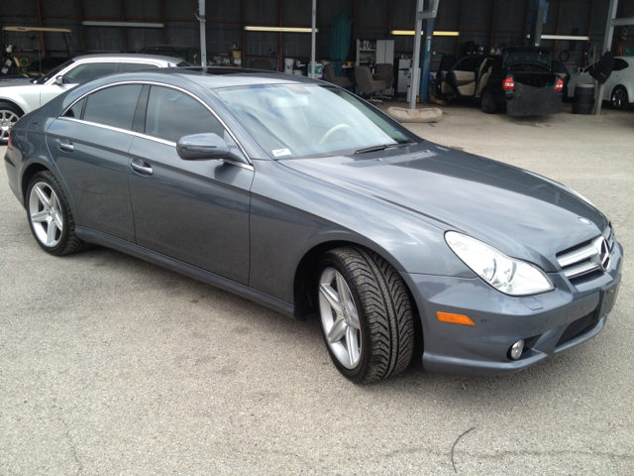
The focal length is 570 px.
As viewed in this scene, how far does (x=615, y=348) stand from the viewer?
10.6 ft

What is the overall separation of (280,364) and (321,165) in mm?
1114

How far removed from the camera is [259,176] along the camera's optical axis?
3.13 metres

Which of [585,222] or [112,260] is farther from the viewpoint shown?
[112,260]

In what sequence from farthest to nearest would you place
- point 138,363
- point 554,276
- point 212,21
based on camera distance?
1. point 212,21
2. point 138,363
3. point 554,276

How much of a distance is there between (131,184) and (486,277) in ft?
7.81

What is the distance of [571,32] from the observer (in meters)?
24.4

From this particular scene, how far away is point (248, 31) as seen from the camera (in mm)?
22844

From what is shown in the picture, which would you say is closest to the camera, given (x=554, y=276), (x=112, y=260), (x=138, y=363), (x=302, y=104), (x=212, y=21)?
(x=554, y=276)

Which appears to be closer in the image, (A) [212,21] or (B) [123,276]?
(B) [123,276]

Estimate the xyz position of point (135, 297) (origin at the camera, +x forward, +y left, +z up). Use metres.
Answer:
(3.90, 1.24, -0.41)

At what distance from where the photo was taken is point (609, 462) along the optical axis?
232 centimetres

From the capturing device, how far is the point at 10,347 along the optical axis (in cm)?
322

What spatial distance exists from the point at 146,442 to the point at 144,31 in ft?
75.1

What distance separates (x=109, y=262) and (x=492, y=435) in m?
3.24

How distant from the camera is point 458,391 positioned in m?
2.87

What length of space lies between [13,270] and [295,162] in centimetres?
255

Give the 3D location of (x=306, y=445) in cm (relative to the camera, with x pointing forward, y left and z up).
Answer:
(244, 4, -88)

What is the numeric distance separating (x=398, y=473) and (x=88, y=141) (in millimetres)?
3088

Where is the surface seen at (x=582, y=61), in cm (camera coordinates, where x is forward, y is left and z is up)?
(2448, -1137, 751)

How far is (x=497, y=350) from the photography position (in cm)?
248

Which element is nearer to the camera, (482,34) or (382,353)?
(382,353)

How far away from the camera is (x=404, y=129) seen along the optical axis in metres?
4.22
